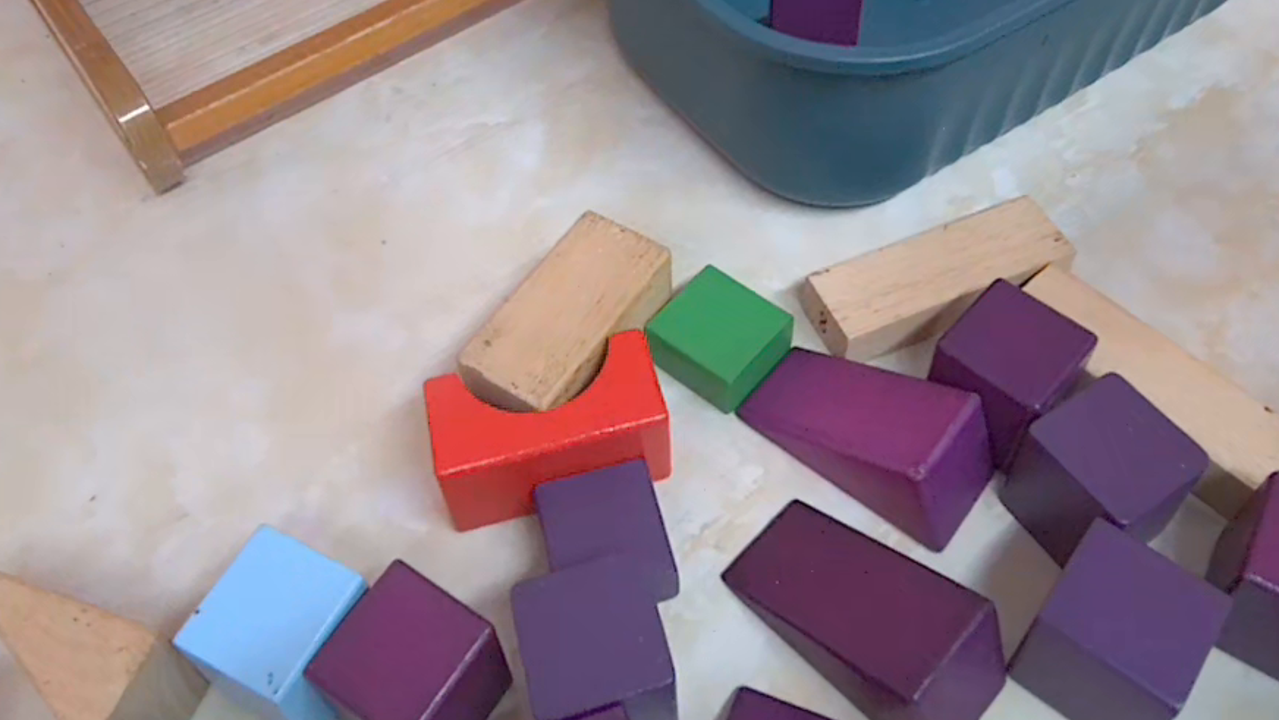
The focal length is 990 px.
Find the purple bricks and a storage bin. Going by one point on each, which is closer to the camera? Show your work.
Purple bricks: pixel (869, 626), depth ≈ 21.7 cm
Storage bin: pixel (930, 101), depth ≈ 27.6 cm
Comparison: 21.7 < 27.6
Closer to the camera: purple bricks
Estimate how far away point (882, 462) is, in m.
0.24
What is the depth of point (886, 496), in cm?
24.4
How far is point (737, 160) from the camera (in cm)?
31.6
